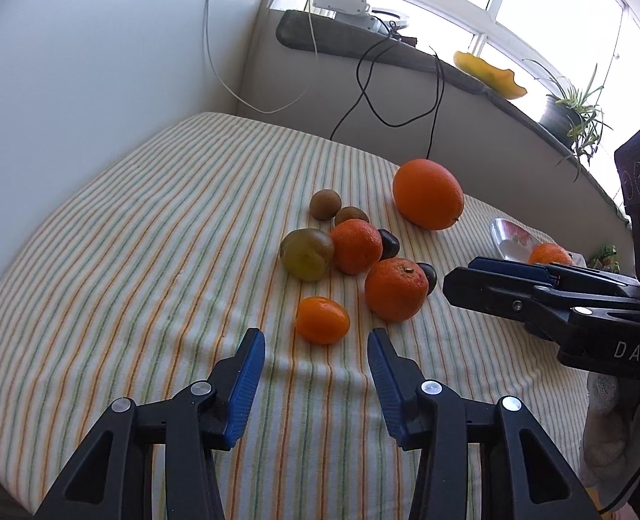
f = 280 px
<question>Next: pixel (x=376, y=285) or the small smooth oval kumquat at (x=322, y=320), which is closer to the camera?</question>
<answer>small smooth oval kumquat at (x=322, y=320)</answer>
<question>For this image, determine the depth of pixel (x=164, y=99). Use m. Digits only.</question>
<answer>0.248</answer>
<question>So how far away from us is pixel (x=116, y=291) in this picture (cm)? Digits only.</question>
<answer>12.2</answer>
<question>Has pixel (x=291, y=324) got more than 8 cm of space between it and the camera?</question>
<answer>yes</answer>
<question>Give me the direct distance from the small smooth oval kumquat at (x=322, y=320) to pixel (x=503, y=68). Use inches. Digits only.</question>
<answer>23.5</answer>
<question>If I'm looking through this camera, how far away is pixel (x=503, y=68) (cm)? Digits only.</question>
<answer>36.5</answer>
